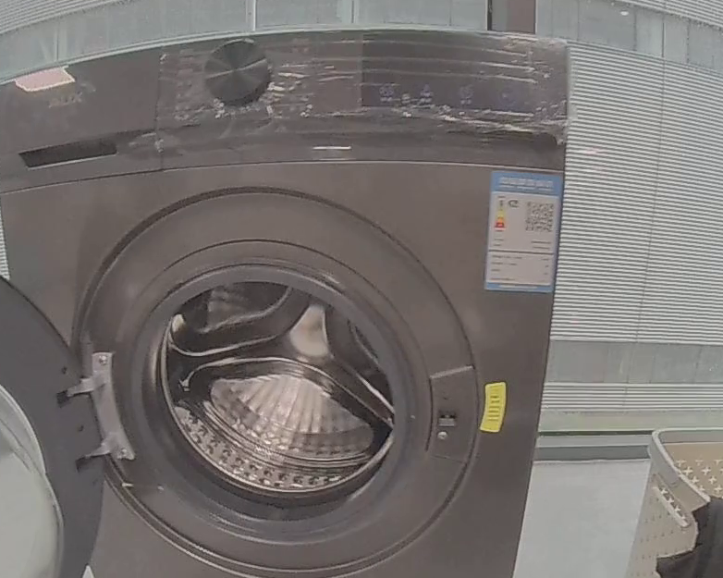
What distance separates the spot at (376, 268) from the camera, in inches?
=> That's 18.0 inches.
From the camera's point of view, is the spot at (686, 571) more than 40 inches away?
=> no
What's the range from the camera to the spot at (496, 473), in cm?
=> Approximately 47.7 centimeters.
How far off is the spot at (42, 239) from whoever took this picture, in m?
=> The camera is 0.473 meters from the spot at (42, 239).
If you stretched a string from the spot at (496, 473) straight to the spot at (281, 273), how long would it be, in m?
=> Around 0.306 meters, point to point.
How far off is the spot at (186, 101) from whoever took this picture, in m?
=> 0.430 meters.
